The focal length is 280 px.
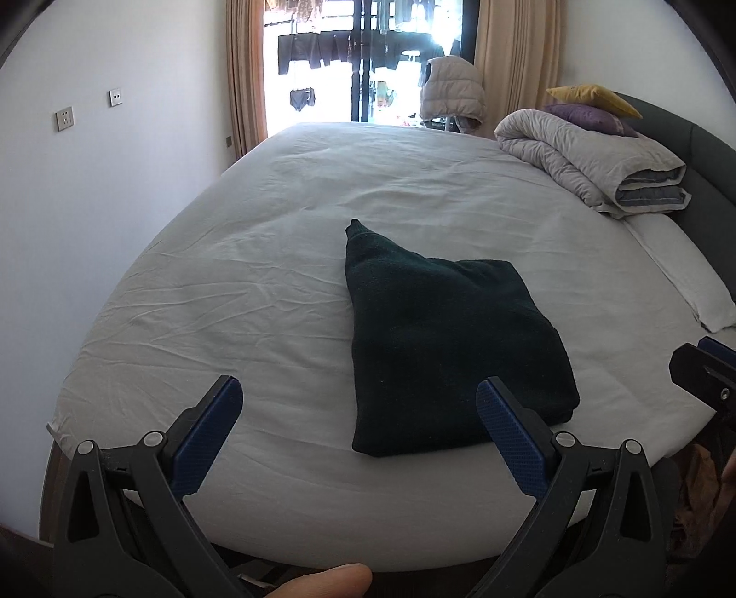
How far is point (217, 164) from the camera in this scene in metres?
1.623

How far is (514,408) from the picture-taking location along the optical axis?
0.080 metres

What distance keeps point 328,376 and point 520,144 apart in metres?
1.374

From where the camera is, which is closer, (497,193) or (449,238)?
(449,238)

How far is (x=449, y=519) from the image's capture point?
0.528 feet

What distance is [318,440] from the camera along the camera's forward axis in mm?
210

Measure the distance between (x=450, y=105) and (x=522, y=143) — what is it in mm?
888

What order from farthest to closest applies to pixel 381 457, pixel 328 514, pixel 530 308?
pixel 530 308 → pixel 381 457 → pixel 328 514

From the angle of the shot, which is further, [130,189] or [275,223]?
[130,189]

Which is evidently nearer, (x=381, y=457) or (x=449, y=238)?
(x=381, y=457)

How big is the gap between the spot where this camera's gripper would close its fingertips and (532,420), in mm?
80

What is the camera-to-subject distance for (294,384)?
9.62 inches

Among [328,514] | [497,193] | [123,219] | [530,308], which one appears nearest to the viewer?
[328,514]

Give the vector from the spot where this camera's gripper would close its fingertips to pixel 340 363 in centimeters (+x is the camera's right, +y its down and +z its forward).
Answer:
(-2.0, 2.8, 13.1)

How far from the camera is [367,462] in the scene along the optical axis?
0.199m

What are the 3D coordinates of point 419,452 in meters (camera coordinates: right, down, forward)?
(0.047, 0.128, 0.205)

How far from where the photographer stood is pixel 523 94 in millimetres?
1578

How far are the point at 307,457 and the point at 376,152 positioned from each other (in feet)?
2.815

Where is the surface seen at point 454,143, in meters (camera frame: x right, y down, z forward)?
(0.410, -0.682, 1.082)

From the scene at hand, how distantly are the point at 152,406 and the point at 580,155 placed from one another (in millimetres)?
1321

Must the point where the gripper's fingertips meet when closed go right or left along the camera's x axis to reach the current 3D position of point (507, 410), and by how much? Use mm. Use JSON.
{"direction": "right", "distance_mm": 49}

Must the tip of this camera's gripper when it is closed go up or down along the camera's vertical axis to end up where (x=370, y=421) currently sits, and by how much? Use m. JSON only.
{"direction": "down", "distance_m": 0.058}

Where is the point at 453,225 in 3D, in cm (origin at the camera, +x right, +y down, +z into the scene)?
(16.5, -13.0, 48.4)

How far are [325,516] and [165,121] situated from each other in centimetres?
166.4

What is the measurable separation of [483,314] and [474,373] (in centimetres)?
7.0

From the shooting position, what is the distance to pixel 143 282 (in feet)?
1.055

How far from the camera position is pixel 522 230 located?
1.662 feet
